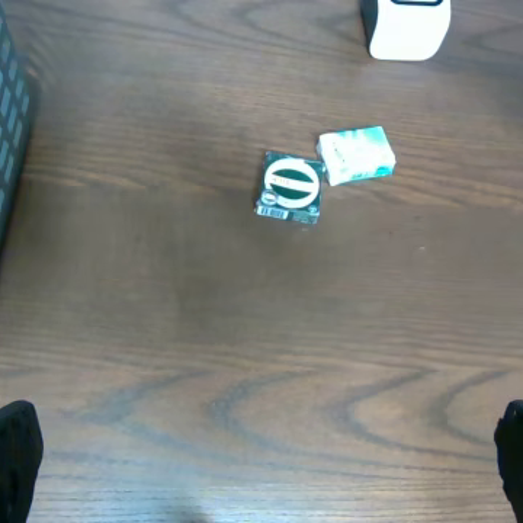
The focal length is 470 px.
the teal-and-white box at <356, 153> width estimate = 2 in
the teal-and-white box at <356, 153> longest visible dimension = 3 in
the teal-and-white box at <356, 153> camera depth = 19 in
